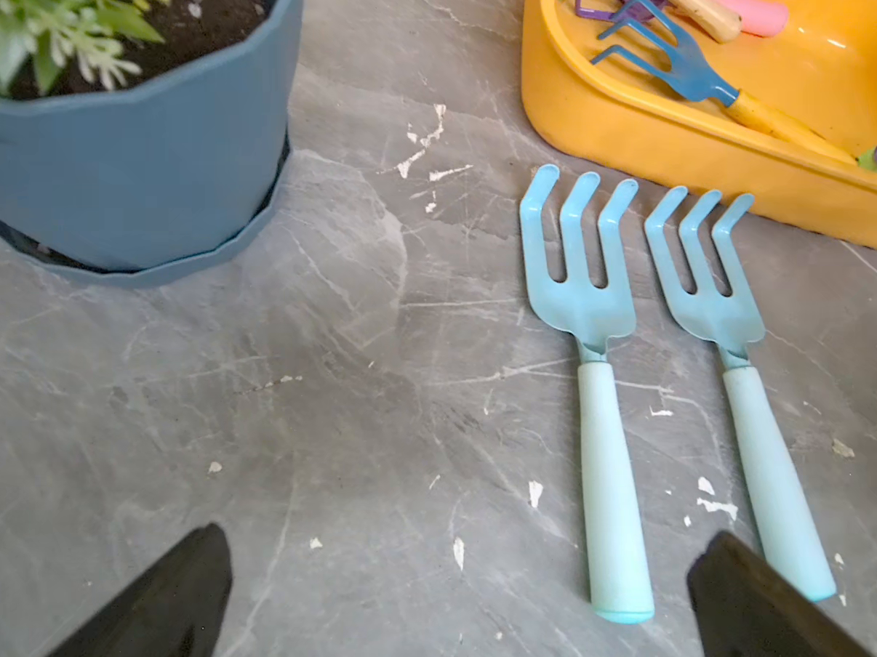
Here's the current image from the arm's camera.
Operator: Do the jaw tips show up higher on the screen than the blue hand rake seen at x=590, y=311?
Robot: No.
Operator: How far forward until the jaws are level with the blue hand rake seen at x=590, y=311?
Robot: 17.0 cm.
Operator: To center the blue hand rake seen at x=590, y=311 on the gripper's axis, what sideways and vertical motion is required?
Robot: Right 7.6 cm, down 4.7 cm.
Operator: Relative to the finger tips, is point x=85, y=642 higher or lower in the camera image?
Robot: Lower.
